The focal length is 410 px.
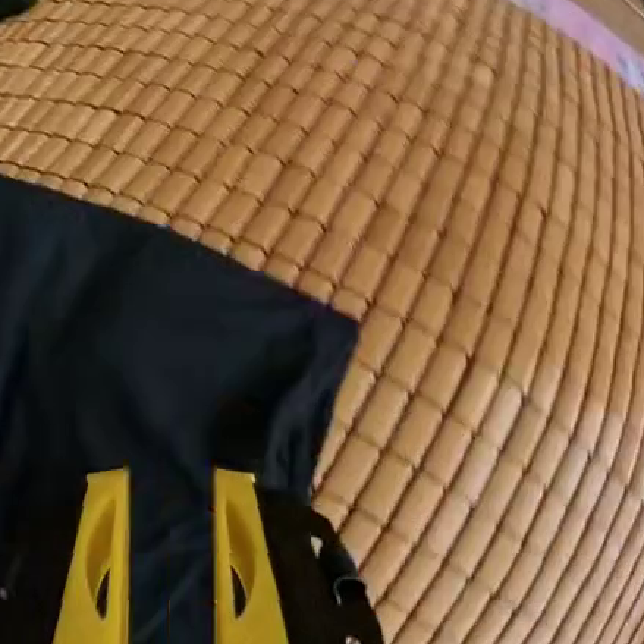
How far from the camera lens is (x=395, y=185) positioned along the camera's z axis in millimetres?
297

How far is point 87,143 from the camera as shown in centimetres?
27.7

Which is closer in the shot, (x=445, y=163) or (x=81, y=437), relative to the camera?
(x=81, y=437)

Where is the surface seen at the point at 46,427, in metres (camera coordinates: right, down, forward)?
(-0.162, 0.055, 0.200)

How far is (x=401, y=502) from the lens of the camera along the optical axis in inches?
8.76

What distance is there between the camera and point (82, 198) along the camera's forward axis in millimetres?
258

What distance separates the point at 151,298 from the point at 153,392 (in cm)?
5.6

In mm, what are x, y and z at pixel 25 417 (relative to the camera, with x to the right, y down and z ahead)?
(-178, 48, 200)

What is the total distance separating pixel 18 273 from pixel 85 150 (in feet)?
0.358

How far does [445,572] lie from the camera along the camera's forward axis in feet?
0.706

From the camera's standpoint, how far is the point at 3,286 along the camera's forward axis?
0.741ft

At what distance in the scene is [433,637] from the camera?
202mm

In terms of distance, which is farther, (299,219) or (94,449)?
(299,219)

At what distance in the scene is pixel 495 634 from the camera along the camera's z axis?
0.684ft

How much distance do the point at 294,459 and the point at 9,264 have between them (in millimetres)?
230

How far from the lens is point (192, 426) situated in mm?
214

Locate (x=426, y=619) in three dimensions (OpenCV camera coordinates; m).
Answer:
(0.076, 0.164, 0.204)

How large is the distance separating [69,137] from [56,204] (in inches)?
2.76

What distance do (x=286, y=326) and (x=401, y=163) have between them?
158mm

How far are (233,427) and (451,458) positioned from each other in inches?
5.07

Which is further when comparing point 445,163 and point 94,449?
point 445,163
